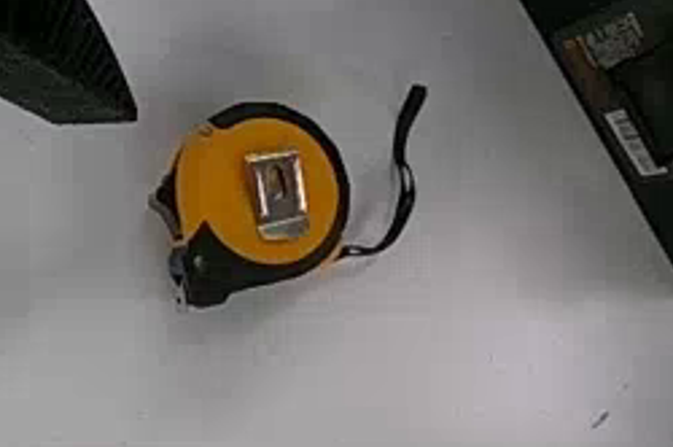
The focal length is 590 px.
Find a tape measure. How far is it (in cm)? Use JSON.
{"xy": [249, 200], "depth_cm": 23.0}
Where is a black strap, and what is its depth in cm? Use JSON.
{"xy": [351, 251], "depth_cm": 27.4}
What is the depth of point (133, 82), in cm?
24.5
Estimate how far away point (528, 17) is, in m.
0.33
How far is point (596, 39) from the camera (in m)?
0.31
